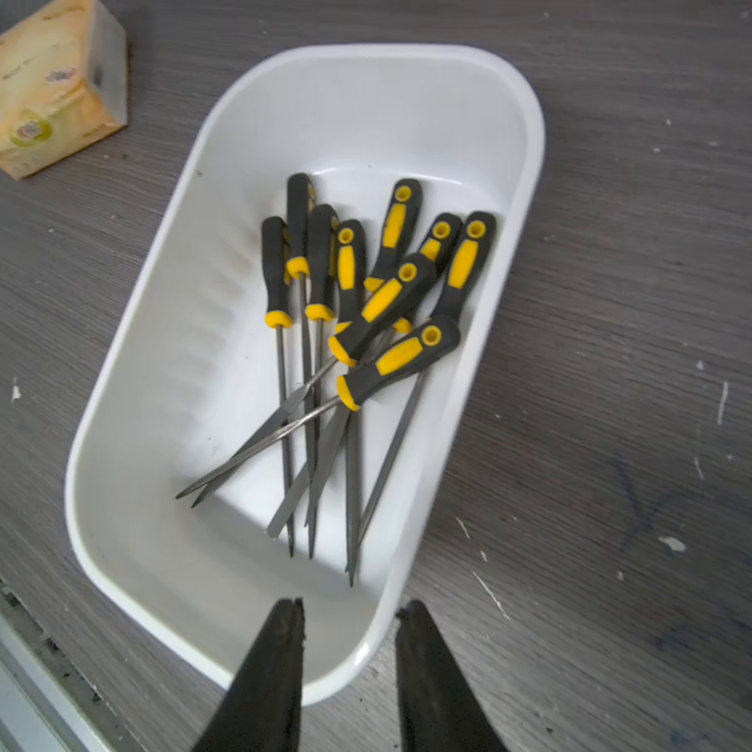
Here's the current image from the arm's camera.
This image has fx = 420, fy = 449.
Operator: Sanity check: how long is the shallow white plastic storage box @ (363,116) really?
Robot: 24 cm
